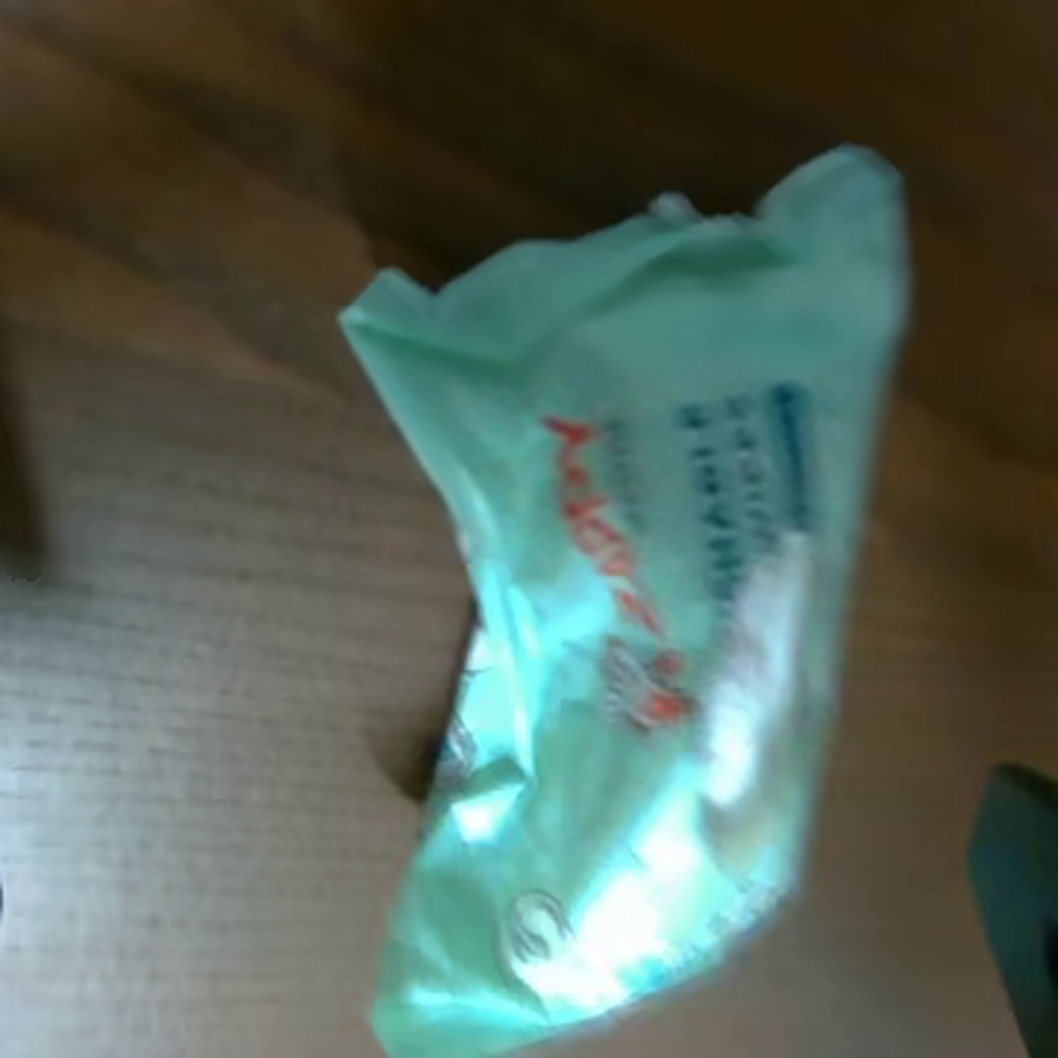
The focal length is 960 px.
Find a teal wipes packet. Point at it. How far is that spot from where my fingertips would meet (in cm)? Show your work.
Where the fingertips would meet: pixel (456, 874), depth ≈ 9.5 cm
Teal wipes packet: pixel (633, 380), depth ≈ 10.2 cm
Forward = object depth − fingertip depth = 10.2 − 9.5 = 0.7 cm
Right of the fingertips ≈ 1.9 cm
Down from the fingertips ≈ -5.0 cm
Total distance = √(forward² + right² + down²) = √(0.7² + 1.9² + (-5.0)²) = 5.4 cm
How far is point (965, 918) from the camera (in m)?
0.21
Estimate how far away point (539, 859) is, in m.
0.12
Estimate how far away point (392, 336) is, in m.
0.10
